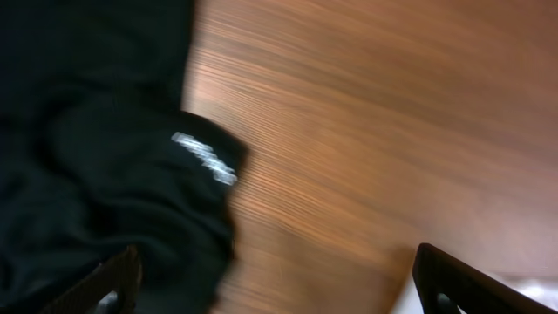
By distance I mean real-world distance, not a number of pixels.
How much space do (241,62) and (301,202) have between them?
0.137m

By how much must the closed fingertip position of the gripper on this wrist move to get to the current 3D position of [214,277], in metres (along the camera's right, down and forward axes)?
(-0.051, 0.061, 0.126)

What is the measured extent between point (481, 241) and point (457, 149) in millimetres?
87

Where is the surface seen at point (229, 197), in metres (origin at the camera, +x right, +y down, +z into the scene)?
(-0.045, 0.036, 0.255)

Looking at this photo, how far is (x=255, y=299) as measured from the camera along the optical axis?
256 millimetres

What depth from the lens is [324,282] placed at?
0.256m

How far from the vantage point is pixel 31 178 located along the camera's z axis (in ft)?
0.681

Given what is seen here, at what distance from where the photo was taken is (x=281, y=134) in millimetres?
255

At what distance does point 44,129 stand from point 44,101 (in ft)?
0.095

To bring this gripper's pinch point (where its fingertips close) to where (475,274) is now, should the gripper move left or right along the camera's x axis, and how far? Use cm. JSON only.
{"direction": "right", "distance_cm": 5.1}

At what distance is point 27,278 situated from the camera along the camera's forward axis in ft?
0.711

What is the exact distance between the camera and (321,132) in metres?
0.255

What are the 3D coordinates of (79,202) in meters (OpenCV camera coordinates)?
(-0.150, 0.034, 0.210)

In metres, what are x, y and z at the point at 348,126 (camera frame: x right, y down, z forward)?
(0.062, -0.028, 0.255)

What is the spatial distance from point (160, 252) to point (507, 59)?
0.342 meters

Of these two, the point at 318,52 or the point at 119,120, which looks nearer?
the point at 119,120

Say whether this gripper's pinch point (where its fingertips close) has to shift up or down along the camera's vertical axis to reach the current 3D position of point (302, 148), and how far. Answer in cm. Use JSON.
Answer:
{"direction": "up", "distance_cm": 4.2}

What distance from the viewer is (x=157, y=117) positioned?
0.216 m

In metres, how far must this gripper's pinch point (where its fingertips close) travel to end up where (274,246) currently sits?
0.167

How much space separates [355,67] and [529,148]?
176 mm

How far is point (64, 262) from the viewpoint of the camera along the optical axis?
208 mm

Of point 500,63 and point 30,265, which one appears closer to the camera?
point 30,265

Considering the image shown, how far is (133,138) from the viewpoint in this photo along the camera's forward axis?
21.3cm

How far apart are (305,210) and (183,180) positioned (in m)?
0.109

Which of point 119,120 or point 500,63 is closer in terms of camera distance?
point 119,120
